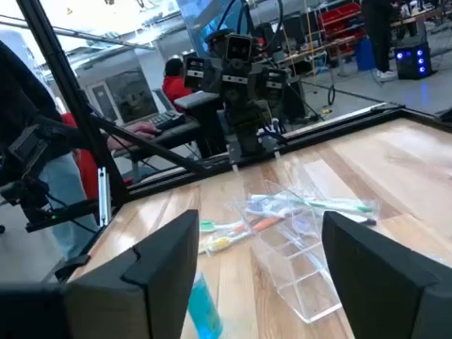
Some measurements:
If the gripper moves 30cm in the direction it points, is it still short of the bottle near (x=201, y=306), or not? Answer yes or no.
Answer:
no
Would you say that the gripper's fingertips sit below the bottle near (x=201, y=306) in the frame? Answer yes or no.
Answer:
no
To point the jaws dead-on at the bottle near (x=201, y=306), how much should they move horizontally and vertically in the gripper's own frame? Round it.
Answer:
left 0.04m / down 0.17m
